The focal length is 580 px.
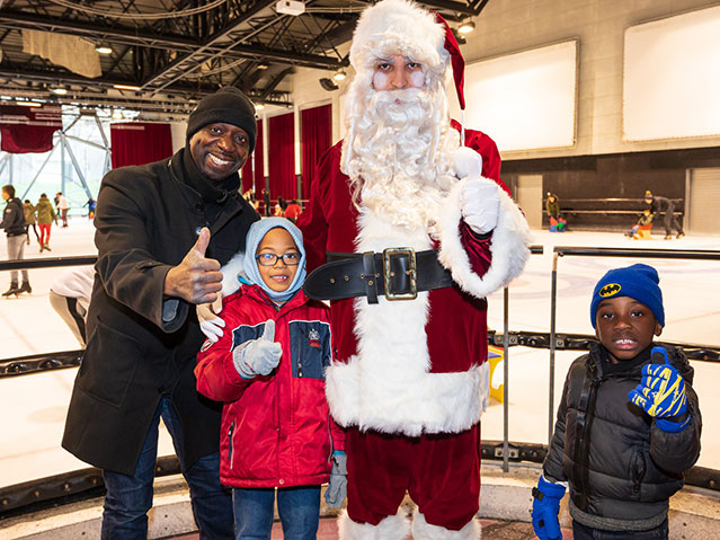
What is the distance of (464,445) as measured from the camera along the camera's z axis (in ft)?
4.80

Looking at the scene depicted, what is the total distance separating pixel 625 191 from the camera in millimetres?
14400

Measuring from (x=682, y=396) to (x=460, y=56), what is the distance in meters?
0.95

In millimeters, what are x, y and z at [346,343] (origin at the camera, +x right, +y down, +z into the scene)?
(-35, 188, 1491)

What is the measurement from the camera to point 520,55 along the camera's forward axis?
1525cm

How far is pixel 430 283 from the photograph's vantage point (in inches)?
56.1

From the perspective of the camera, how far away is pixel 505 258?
1356mm

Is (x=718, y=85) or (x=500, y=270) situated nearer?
(x=500, y=270)

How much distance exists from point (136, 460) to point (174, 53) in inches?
684

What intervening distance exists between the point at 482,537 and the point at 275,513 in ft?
2.71

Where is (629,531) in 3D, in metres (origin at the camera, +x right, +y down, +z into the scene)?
(0.66, 0.64, 1.42)

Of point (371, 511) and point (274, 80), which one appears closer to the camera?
point (371, 511)

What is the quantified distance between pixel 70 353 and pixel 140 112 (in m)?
24.5

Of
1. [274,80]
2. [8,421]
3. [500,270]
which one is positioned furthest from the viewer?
[274,80]

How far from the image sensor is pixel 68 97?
822 inches

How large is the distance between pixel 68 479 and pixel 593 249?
7.21ft

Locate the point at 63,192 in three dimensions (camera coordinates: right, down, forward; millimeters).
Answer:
(-13764, -3612, 27028)

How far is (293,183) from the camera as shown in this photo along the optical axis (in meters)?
24.7

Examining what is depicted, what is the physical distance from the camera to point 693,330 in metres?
4.75

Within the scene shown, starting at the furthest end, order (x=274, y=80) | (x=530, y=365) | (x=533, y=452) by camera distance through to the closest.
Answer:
(x=274, y=80), (x=530, y=365), (x=533, y=452)

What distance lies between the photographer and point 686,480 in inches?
87.7

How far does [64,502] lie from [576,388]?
198cm

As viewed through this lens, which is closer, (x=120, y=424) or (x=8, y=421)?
(x=120, y=424)
